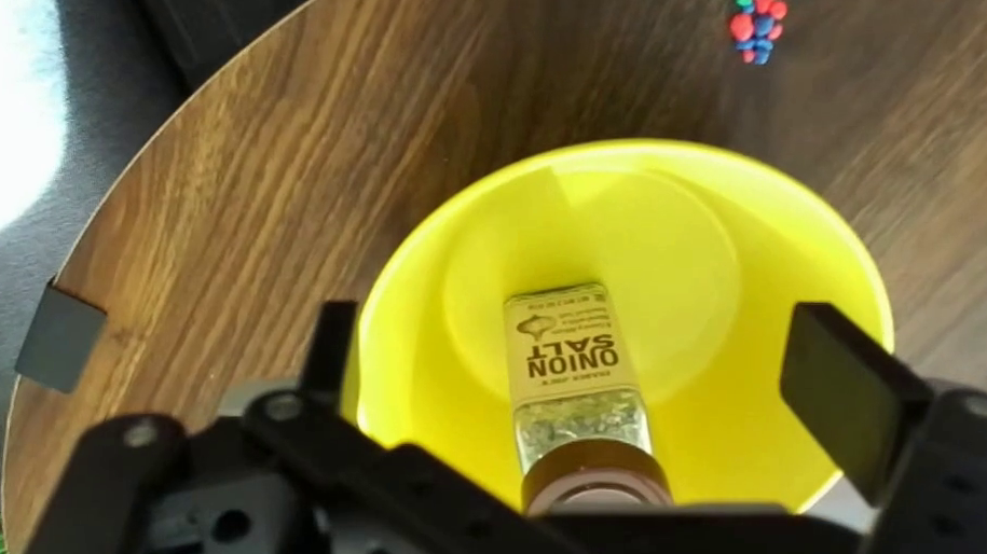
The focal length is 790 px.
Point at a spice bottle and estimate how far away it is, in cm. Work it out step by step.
Pixel: (581, 428)
Endpoints: (512, 409), (638, 392)
Size in the image = √((638 − 512)² + (409 − 392)²) = 127 px
Actual size ≈ 4.0 cm
Depth = focal length × actual size / size in the image = 790 × 4.0 / 127 = 24.9 cm
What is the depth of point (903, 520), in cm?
8.5
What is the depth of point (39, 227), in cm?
103.7
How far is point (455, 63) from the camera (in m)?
0.283
